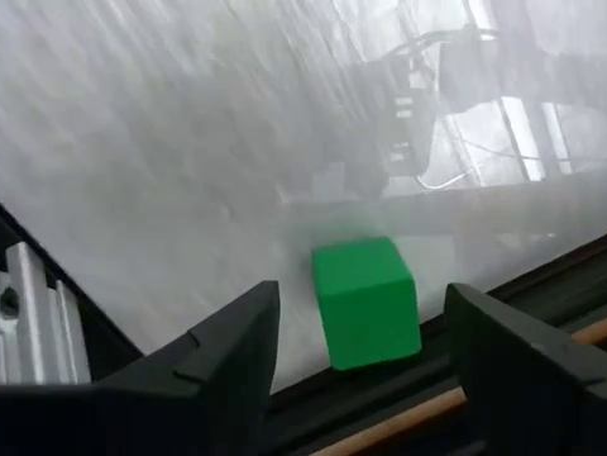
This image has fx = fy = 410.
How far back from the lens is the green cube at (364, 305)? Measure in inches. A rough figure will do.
5 inches.
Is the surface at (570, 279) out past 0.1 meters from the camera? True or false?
True.
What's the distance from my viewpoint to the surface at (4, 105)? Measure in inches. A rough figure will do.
5 inches.
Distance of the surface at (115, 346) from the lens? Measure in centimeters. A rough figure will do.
17 centimeters.
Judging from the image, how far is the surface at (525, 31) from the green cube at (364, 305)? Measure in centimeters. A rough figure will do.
10 centimeters.
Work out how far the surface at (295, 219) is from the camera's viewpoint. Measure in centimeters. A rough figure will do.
16 centimeters.
